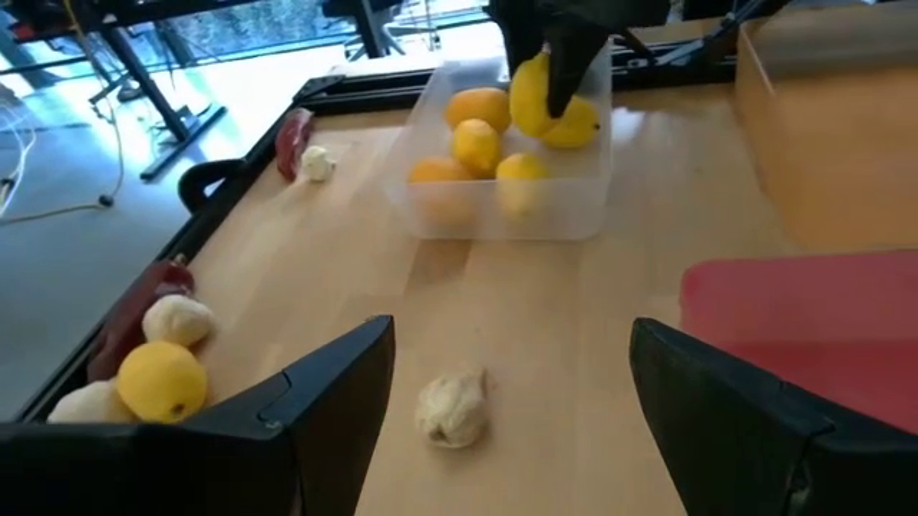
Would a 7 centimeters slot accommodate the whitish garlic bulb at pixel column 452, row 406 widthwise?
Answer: yes
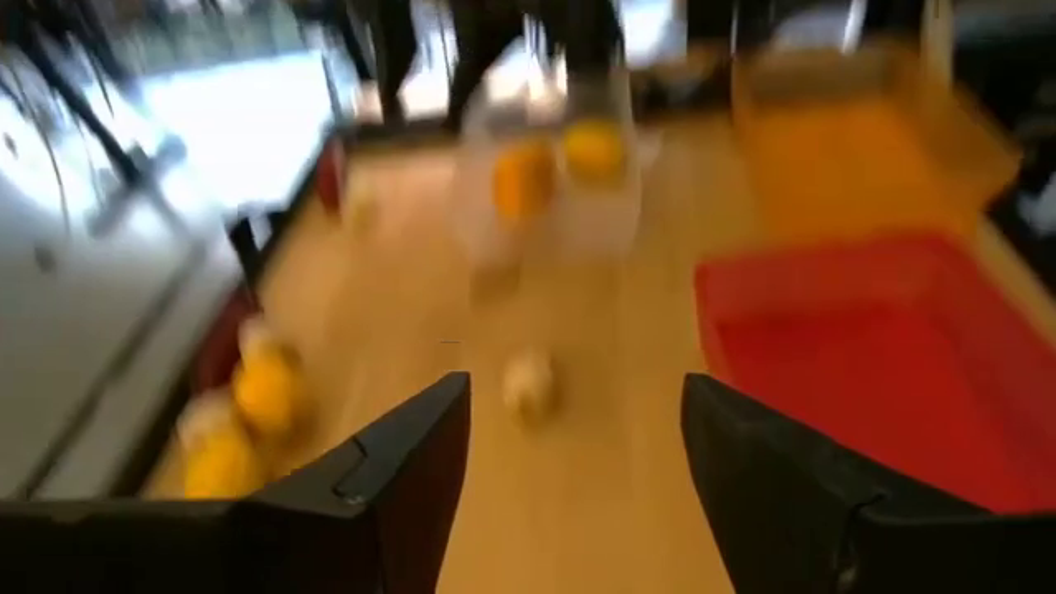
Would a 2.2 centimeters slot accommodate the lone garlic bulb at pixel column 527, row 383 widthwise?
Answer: no
